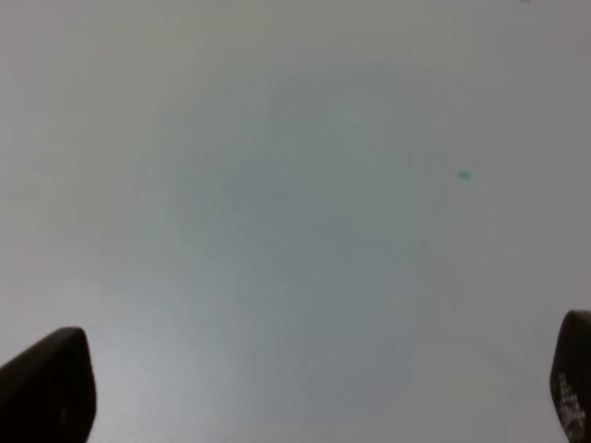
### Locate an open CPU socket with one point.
I can't answer that: there isn't an open CPU socket in the photo.

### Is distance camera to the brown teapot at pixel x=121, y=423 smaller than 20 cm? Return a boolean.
No brown teapot in view, so I can't say.

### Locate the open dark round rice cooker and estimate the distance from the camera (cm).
The camera can't see the open dark round rice cooker from here.

### Estimate the camera's range to the bare white table at pixel x=295, y=185.
41.7 cm or so.

